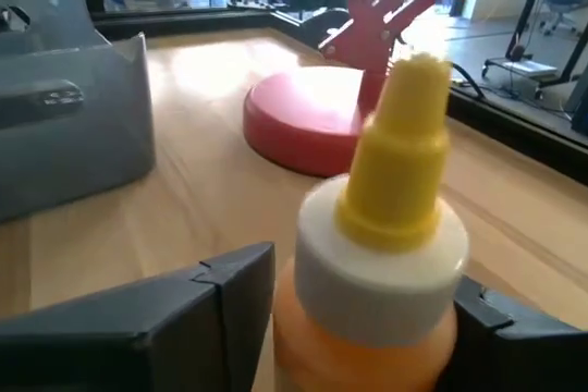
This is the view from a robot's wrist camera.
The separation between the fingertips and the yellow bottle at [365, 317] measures 2.2 in.
